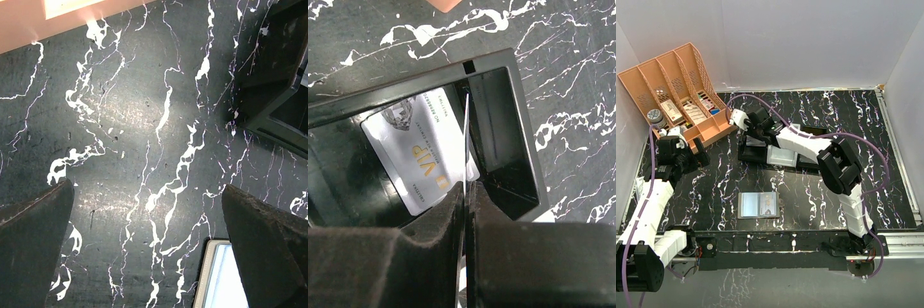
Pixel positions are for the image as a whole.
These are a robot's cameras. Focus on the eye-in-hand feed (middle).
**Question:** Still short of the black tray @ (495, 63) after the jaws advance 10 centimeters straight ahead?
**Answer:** no

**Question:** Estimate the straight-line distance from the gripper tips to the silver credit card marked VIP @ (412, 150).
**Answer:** 7.0 centimeters

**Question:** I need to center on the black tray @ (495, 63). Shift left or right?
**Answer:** right

